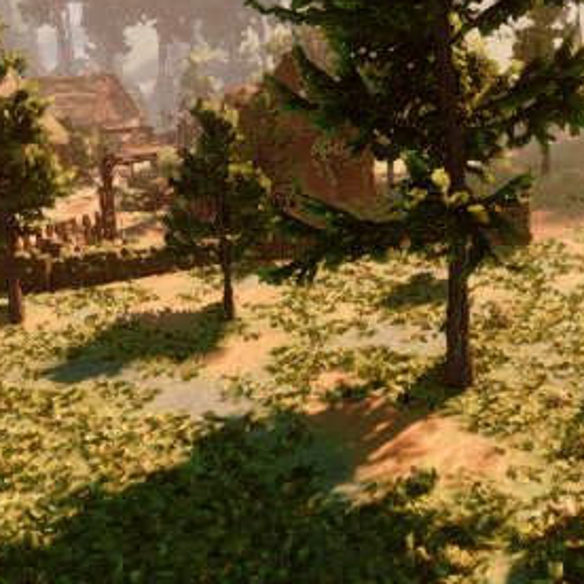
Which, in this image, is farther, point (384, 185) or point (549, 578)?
point (384, 185)

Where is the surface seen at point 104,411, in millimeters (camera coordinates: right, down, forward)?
(-3923, 2511, 16554)

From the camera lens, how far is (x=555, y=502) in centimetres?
1133

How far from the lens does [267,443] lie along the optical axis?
14.8 m

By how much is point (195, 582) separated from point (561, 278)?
15.2 meters

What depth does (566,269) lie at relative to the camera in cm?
2256

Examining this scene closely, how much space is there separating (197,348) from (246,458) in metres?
4.92

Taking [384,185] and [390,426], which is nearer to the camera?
[390,426]

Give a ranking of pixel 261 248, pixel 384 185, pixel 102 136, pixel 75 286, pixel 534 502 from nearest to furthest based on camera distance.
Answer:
pixel 534 502
pixel 75 286
pixel 261 248
pixel 384 185
pixel 102 136

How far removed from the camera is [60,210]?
40.5 meters

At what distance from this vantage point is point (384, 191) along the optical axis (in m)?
39.7

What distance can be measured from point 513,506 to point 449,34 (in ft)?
29.3

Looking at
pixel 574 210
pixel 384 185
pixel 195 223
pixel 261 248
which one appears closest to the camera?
pixel 195 223

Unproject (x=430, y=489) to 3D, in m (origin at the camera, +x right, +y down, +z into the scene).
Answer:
(2.64, 3.59, 12.73)

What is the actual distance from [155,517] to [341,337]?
23.5 feet

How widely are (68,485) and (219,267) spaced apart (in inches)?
482

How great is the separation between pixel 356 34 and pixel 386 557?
10.3 m

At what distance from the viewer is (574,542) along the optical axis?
10.3 meters

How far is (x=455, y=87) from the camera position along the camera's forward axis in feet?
43.4

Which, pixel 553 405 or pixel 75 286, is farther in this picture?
pixel 75 286

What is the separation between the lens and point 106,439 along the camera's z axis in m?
15.7

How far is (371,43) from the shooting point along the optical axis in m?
14.1

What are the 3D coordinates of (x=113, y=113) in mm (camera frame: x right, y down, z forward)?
(-16811, -17811, 69182)
